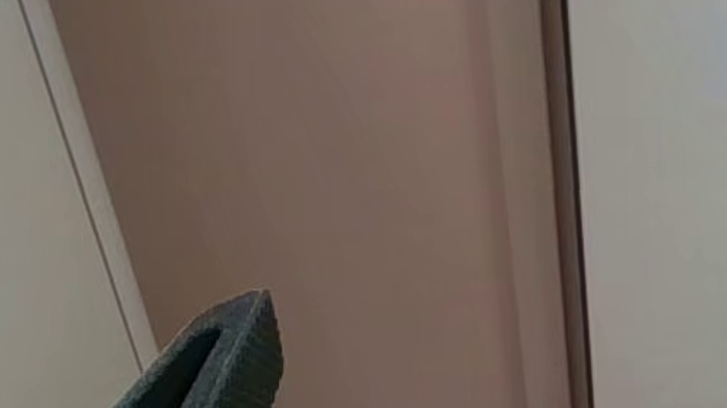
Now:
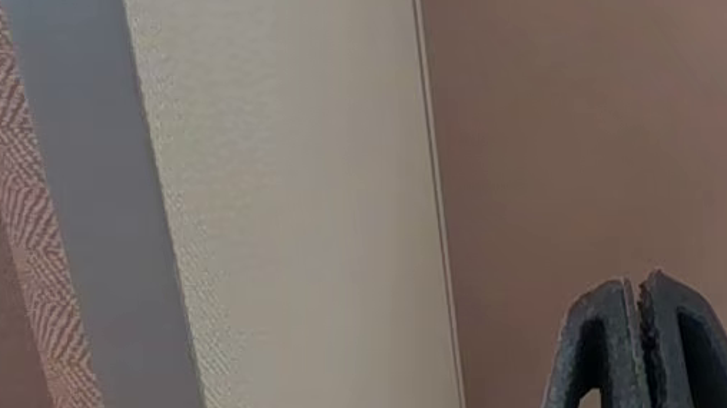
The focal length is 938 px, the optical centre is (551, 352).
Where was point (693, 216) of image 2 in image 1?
[417, 230]
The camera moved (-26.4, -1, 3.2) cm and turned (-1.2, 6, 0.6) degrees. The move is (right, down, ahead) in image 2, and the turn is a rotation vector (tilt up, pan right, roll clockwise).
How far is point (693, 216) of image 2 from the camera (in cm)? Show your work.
Same point in image 1: (417, 230)
Lens distortion: small
Without the rotation = (417, 230) rotated by (1.2, -6, -0.6) degrees = (313, 209)
Shift in x = 313 - 693 = -380 px
Pixels from centre = 313 - 551 = -238 px
Depth = (focal length * move right - pixels from centre * move ahead) / shift = (938 * (-26.4) - (-238) * 3.2) / (-380) = (-24763.2 - (-761.6)) / (-380) = -24001.6 / (-380) = 63.2 cm
